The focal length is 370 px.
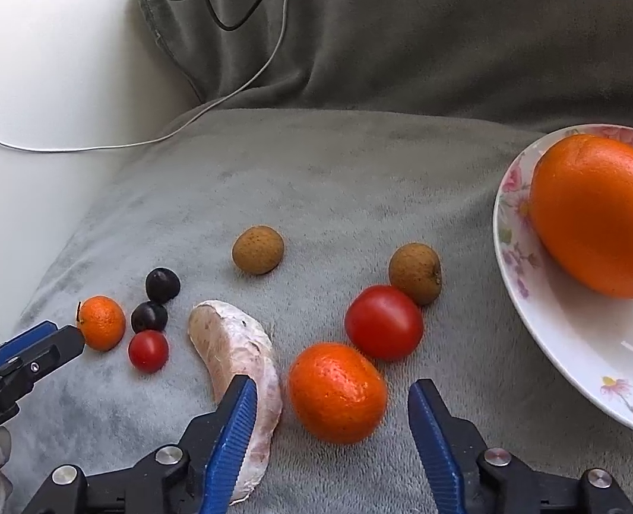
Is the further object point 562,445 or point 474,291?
point 474,291

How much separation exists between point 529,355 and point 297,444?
107 millimetres

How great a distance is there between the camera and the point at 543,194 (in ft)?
0.401

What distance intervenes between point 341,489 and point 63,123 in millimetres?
412

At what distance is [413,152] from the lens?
0.230 metres

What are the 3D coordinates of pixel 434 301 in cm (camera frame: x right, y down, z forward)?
(5.5, 2.0, 16.3)

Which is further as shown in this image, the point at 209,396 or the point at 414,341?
the point at 209,396

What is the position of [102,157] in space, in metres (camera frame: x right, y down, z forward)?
(-0.243, -0.119, 0.357)

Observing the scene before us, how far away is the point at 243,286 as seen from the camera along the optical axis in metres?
0.210

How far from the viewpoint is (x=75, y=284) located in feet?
0.909

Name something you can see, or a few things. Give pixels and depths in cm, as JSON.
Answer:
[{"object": "red tomato", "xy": [383, 322], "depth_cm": 14.1}, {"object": "peeled pomelo segment", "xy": [237, 364], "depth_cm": 14.9}, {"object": "big orange", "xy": [605, 221], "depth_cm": 10.1}]

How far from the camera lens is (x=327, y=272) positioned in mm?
195

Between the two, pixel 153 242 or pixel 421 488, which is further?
pixel 153 242

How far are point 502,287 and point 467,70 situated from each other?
0.178 meters

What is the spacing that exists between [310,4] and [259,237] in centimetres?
21.3

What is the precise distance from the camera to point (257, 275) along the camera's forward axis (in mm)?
211

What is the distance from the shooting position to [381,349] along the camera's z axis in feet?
0.468

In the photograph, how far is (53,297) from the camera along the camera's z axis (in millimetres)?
278
